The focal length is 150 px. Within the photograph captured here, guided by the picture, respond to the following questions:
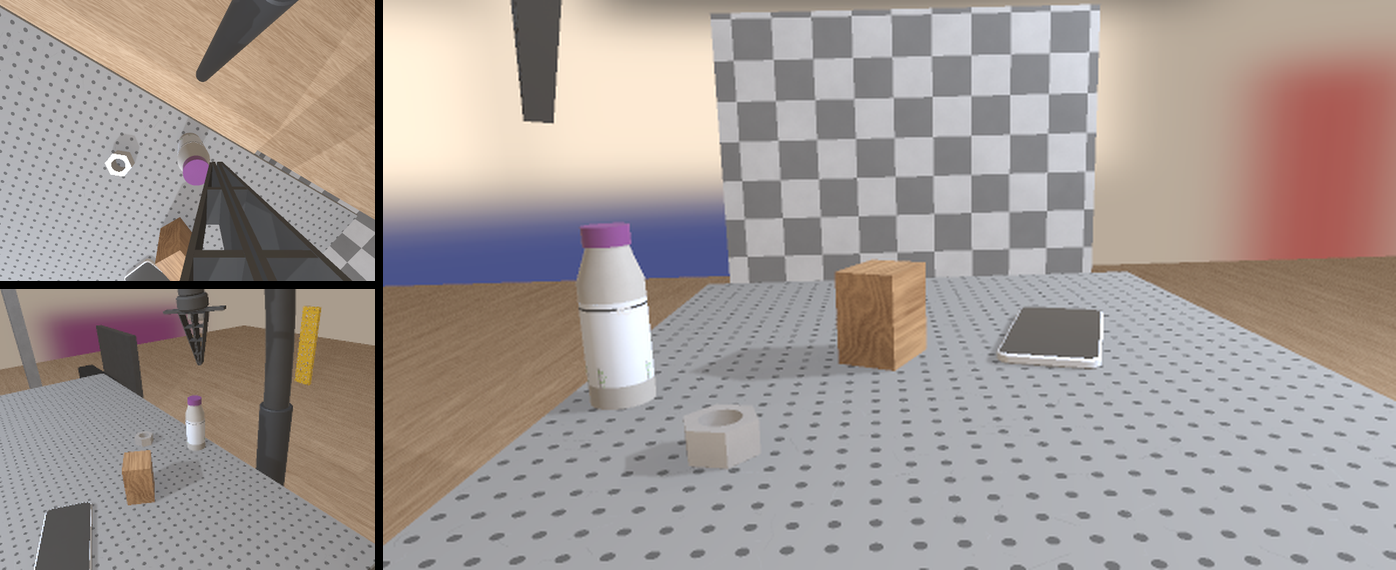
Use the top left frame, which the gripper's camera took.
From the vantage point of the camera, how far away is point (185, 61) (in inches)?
36.21

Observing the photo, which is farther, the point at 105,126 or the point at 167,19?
the point at 167,19

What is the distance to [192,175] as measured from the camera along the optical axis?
6.29 inches

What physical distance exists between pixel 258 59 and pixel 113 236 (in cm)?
111.5

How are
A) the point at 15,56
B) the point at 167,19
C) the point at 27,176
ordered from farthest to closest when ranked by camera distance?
the point at 167,19, the point at 27,176, the point at 15,56

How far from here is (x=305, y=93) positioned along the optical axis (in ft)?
3.287

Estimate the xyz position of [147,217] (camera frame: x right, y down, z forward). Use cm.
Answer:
(-8.2, 15.6, 30.7)

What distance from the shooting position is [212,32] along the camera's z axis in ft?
2.923

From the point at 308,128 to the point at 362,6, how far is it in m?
0.756

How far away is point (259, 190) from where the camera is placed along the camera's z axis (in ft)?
1.004

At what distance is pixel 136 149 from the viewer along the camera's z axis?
0.273m

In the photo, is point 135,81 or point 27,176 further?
point 135,81

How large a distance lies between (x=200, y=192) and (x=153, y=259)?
0.193 m

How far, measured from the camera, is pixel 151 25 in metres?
0.868

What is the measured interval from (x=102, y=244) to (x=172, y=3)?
1.129 meters

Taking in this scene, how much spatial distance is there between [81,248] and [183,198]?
0.801 ft

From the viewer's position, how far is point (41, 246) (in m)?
0.311

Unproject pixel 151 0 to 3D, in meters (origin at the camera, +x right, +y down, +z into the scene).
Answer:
(-0.198, -0.782, 0.839)

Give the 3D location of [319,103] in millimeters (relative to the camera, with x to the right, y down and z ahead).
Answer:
(899, -252, 1023)

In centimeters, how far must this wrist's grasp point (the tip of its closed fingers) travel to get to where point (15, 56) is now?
34.6

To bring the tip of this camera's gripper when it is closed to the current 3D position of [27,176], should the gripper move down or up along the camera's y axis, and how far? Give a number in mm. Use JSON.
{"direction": "down", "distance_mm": 47}

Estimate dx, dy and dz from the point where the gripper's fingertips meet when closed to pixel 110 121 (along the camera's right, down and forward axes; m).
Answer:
(-0.148, -0.052, 0.171)

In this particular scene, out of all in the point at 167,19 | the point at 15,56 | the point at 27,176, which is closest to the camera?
the point at 15,56

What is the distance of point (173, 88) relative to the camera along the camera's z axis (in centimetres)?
95.4

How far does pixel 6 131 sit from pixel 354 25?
1.635 m

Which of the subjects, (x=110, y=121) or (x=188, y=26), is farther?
(x=188, y=26)
